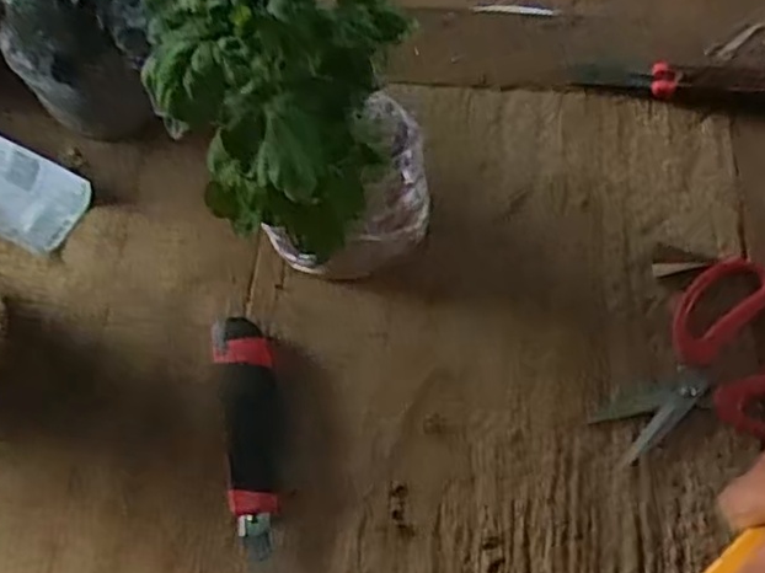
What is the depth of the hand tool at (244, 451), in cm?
57.4
